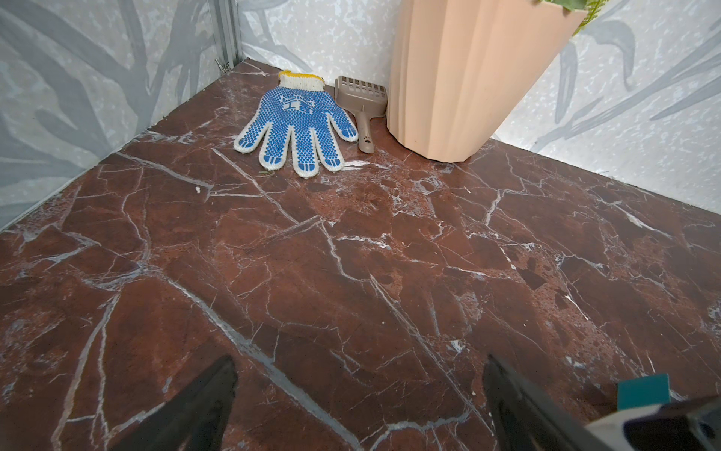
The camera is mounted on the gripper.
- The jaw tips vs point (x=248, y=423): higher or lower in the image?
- higher
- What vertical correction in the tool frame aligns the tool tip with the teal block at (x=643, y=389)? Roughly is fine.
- down: 11 centimetres
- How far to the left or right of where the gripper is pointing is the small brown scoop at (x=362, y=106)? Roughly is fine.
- right: 1 centimetre
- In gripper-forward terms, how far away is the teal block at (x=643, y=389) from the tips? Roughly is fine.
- approximately 6 centimetres
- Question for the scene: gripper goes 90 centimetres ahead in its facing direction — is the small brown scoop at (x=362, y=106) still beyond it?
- no
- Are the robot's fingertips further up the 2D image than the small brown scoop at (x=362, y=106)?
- no
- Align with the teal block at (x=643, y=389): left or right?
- right
